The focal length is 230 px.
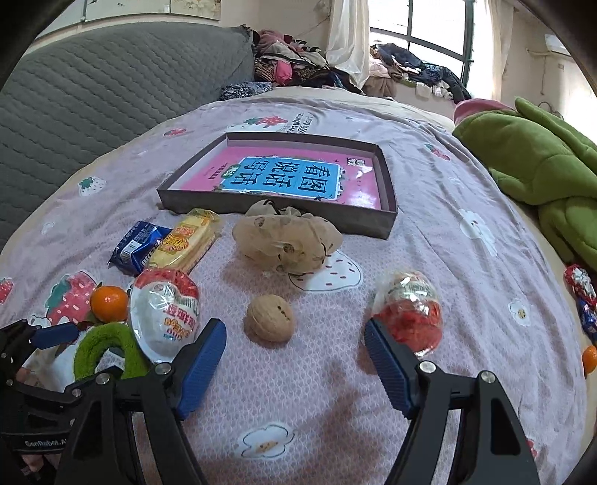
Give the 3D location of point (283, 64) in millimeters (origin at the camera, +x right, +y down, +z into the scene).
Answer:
(-105, -1551, 1307)

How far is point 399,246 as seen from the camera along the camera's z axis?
0.755 feet

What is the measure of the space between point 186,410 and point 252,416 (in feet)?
0.224

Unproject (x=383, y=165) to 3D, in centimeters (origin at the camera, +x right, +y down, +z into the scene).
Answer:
(13.7, -15.0, 31.8)

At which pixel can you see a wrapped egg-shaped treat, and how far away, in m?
[410,309], 0.129 m

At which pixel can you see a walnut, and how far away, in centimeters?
[270,316], 14.4 centimeters

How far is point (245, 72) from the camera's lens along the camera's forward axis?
1178mm

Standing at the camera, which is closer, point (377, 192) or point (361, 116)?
point (377, 192)

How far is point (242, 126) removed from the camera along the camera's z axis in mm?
502

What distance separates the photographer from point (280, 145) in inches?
15.76

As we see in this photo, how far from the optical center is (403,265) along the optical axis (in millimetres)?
210

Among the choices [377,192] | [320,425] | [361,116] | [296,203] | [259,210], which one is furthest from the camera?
[361,116]

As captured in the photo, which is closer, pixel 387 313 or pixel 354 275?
pixel 387 313

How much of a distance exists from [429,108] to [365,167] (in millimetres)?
2677

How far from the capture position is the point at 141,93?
1.848 ft

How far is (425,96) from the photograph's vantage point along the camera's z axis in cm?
179.8

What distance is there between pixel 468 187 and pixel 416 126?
0.427 m

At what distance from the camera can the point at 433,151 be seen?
1.453ft

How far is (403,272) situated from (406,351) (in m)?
0.084
